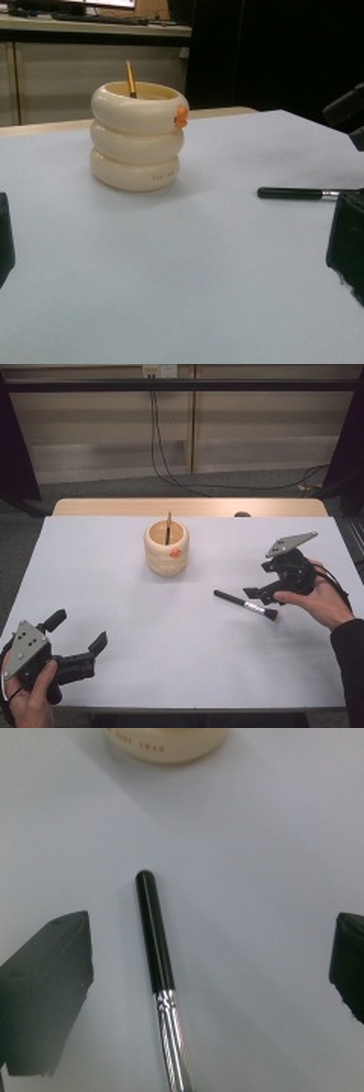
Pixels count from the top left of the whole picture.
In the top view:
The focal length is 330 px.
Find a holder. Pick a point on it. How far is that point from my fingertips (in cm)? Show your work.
Where the fingertips would meet: pixel (164, 203), depth ≈ 11.4 cm
Holder: pixel (137, 137), depth ≈ 32.1 cm
Ahead = object depth - fingertip depth = 32.1 - 11.4 = 20.7 cm
Right of the fingertips ≈ -0.9 cm
Down from the fingertips ≈ -5.1 cm
Distance = √(ahead² + right² + down²) = √(20.7² + (-0.9)² + (-5.1)²) = 21.3 cm
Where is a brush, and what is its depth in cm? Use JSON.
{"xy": [307, 194], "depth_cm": 36.9}
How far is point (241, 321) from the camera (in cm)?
21.8
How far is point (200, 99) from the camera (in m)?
1.58
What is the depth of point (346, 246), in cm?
8.2
